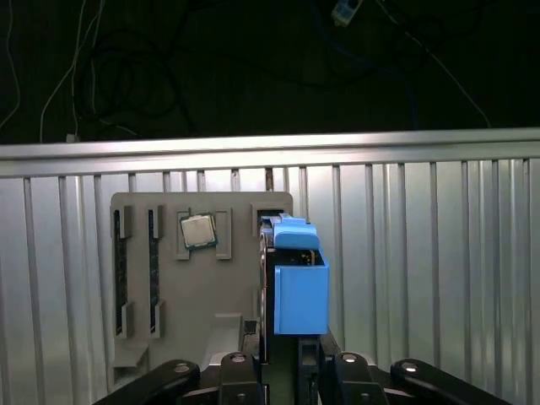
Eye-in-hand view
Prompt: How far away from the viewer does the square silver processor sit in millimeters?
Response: 371 mm

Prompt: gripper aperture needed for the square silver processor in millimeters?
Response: 36 mm

